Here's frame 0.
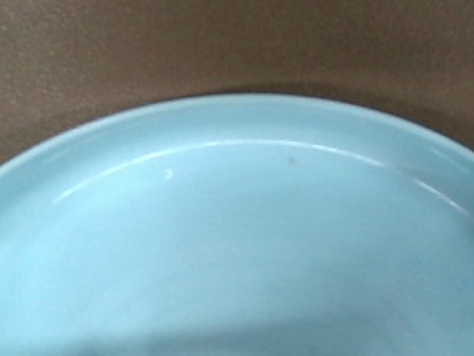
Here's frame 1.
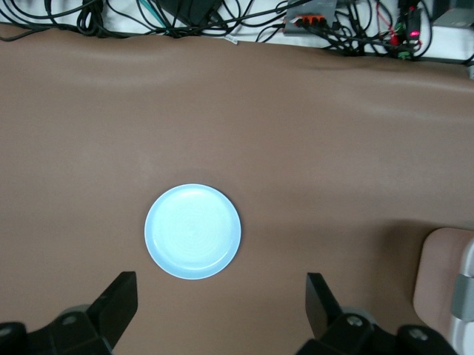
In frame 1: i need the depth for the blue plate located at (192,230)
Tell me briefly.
Maybe 567 millimetres.
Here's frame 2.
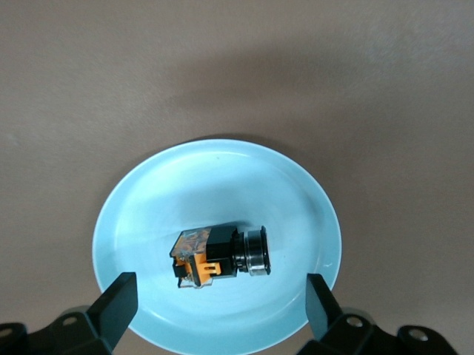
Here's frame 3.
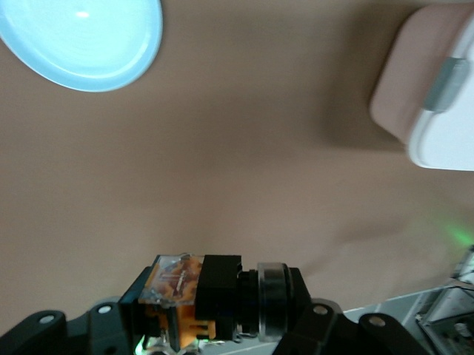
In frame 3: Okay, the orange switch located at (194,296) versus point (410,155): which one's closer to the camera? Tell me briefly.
The orange switch located at (194,296), I think.
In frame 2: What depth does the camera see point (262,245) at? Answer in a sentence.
Its depth is about 195 millimetres.
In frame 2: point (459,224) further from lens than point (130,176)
yes
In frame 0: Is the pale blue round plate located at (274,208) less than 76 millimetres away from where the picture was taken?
no
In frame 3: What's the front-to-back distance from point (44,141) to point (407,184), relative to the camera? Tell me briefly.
Estimated 251 millimetres.
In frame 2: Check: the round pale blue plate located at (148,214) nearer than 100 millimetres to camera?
no
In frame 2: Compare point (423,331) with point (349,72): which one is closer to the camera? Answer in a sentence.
The nearer one is point (423,331).
